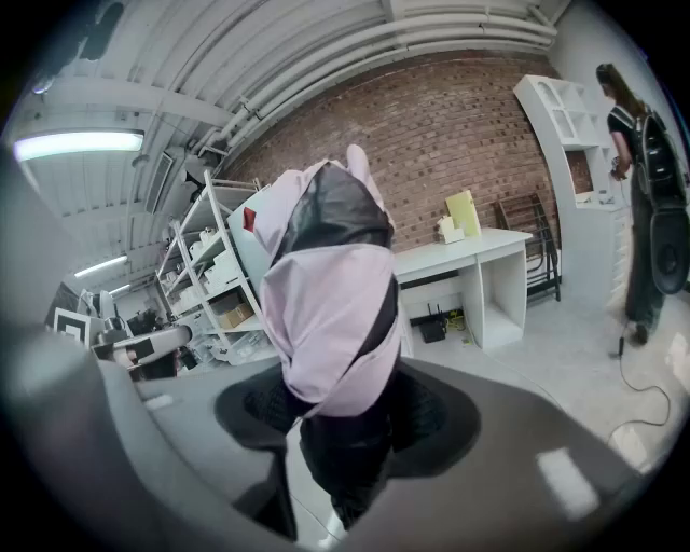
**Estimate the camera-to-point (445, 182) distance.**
roughly 111.4 cm

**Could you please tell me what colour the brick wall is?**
The brick wall is reddish-brown.

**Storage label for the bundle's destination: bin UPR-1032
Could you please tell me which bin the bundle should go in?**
The bundle should go in bin UPR-1032.

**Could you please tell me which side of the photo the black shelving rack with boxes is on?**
It's on the left, but the rack is white.

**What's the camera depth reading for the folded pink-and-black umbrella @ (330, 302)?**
roughly 6.3 cm

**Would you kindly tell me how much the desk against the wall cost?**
I'm sorry, but I can't tell the desk's price from a photo.

